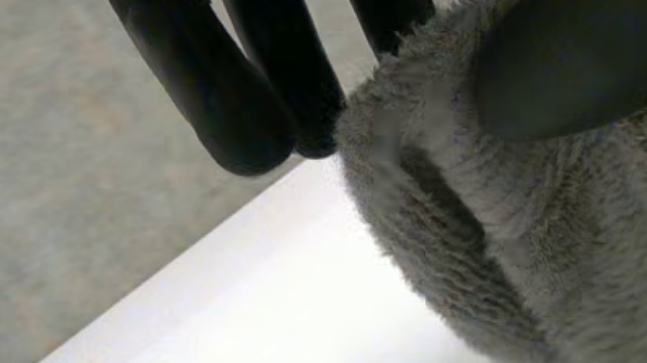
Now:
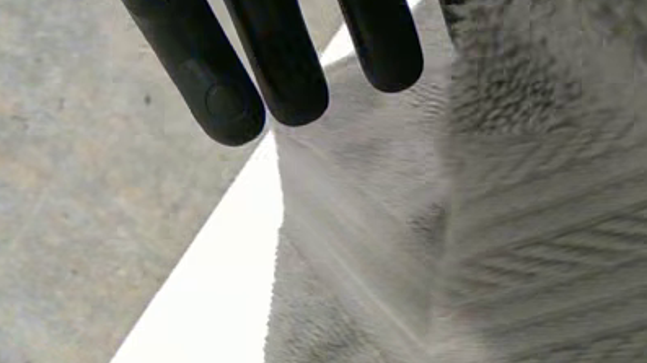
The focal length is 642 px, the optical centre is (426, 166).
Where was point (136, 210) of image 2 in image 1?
[181, 183]
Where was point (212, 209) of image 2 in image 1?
[244, 203]
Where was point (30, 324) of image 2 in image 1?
[57, 252]
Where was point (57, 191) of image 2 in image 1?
[124, 146]
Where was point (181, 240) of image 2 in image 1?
[209, 221]
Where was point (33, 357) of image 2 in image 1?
[48, 281]
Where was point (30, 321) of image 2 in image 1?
[58, 249]
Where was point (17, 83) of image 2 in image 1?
[126, 47]
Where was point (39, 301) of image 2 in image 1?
[73, 235]
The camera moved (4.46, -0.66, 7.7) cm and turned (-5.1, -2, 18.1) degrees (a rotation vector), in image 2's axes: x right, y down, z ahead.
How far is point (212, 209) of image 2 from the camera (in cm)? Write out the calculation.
Match in image 1: (244, 203)
Lens distortion: small
Corrected for the turn = (244, 203) rotated by (5.1, 2, -18.1) degrees = (280, 197)
Shift in x = 280 − 212 = 68 px
Pixels from centre = 280 − 426 = -146 px
Depth = (focal length × move right − pixels from centre × move ahead) / shift = (642 × 4.46 − (-146) × 7.7) / 68 = (2863.32 − (-1124.2)) / 68 = 3987.52 / 68 = 58.6 cm
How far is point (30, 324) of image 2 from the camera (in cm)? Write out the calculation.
Match in image 1: (57, 252)
Lens distortion: small
Corrected for the turn = (57, 252) rotated by (5.1, 2, -18.1) degrees = (126, 297)
Shift in x = 126 − 30 = 96 px
Pixels from centre = 126 − 426 = -300 px
Depth = (focal length × move right − pixels from centre × move ahead) / shift = (642 × 4.46 − (-300) × 7.7) / 96 = (2863.32 − (-2310)) / 96 = 5173.32 / 96 = 53.9 cm
